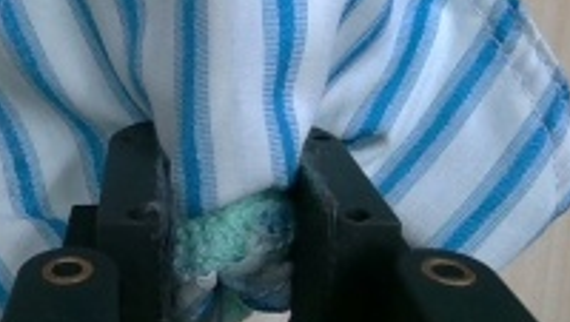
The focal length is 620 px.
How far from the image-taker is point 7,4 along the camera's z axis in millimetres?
87

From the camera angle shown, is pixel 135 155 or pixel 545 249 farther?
pixel 545 249

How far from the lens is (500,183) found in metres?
0.11

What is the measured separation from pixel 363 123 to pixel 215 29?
3.2cm

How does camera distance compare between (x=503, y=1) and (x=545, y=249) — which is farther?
(x=545, y=249)

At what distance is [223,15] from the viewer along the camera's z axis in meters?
0.08

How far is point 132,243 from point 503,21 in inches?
2.72

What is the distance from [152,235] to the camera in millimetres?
74

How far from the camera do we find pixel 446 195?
105mm

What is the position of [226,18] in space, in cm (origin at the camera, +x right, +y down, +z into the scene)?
(-0.8, -1.9, 8.1)

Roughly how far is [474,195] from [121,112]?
5.7 cm

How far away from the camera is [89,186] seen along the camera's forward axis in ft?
0.33

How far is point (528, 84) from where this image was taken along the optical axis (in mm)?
105

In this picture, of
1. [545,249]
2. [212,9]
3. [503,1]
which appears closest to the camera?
[212,9]

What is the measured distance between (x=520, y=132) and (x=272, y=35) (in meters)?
0.05

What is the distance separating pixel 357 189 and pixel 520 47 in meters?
0.04

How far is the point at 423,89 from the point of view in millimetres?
104

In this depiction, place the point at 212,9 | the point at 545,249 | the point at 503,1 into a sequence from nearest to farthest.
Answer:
the point at 212,9 < the point at 503,1 < the point at 545,249

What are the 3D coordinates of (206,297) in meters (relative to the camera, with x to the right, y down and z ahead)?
(-0.012, 0.020, 0.090)

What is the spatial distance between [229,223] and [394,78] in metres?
0.04

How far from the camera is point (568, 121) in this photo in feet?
0.35

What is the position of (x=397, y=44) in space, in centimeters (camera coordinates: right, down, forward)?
(1.7, -1.9, 10.2)
